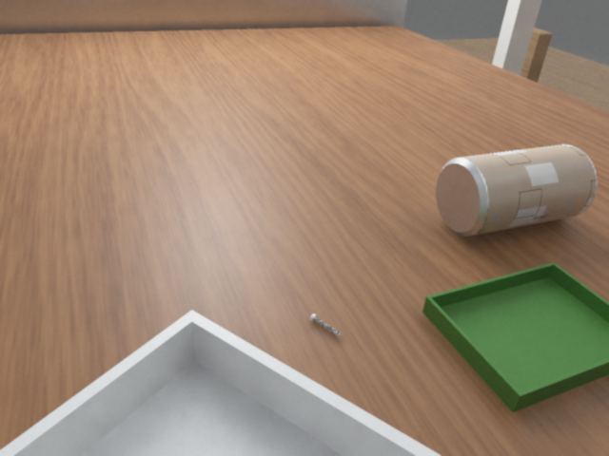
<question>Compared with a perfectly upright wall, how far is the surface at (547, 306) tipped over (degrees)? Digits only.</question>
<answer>90</answer>
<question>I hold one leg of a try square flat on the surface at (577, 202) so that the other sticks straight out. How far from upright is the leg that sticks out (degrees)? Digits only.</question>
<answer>87</answer>
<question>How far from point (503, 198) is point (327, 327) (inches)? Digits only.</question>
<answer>7.1</answer>
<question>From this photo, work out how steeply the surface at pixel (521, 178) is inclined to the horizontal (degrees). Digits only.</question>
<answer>43</answer>
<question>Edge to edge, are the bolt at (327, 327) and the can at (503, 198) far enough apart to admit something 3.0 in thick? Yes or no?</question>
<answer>yes</answer>
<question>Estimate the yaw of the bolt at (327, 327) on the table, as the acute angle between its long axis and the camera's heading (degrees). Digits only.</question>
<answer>49</answer>
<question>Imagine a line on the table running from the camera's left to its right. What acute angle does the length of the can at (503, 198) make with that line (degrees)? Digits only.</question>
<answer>21</answer>
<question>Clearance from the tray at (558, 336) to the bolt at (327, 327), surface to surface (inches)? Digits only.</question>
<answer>2.5</answer>
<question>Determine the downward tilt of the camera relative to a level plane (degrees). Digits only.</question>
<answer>33</answer>
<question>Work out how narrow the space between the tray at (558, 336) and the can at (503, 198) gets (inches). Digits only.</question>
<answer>1.9</answer>
